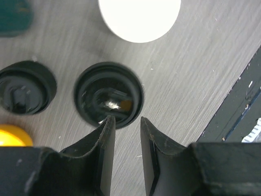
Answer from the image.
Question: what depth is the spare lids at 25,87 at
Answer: 24.9 centimetres.

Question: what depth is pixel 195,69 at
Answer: 31.5 centimetres.

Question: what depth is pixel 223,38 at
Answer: 29.9 centimetres.

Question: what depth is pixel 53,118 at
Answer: 32.7 centimetres.

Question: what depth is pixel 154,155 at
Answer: 6.3 centimetres.

